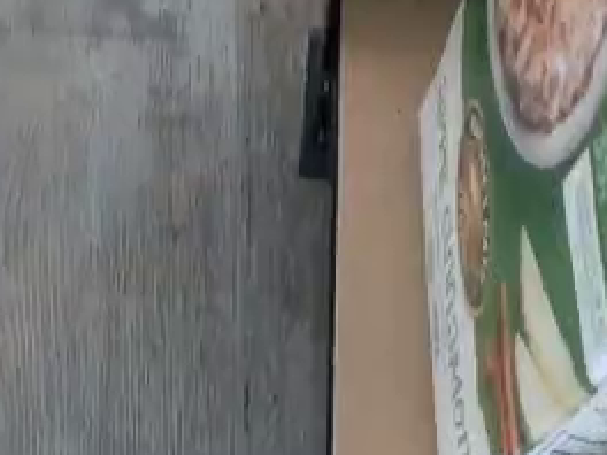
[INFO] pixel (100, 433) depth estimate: 45.6 centimetres
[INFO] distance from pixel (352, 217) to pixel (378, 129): 2.9 centimetres
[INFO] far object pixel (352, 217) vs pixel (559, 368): pixel (352, 217)
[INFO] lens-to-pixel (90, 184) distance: 49.1 centimetres
